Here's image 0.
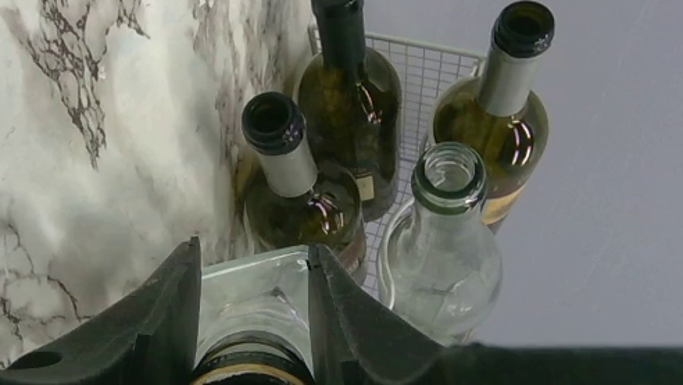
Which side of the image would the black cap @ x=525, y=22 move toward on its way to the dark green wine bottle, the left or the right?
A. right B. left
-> B
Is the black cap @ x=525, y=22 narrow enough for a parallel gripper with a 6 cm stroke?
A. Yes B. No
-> A
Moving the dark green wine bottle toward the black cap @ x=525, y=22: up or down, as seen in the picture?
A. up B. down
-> A
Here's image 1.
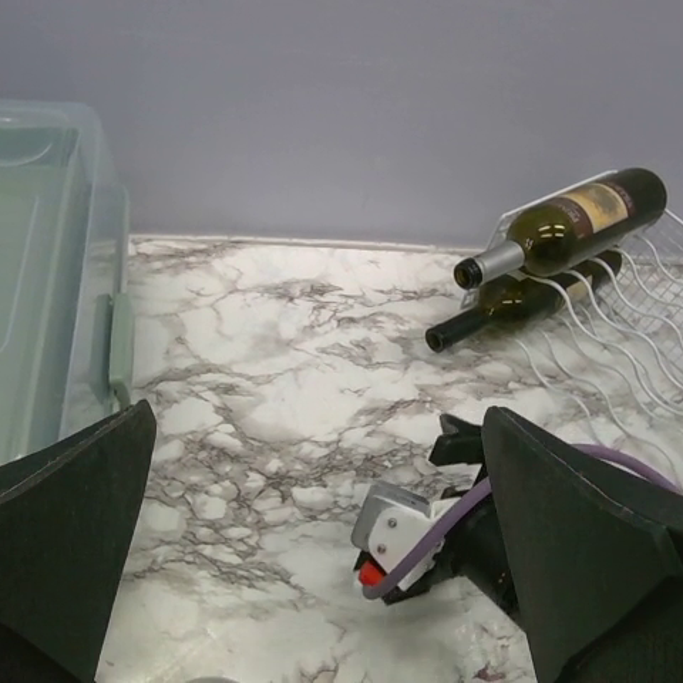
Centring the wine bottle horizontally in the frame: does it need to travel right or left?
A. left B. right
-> A
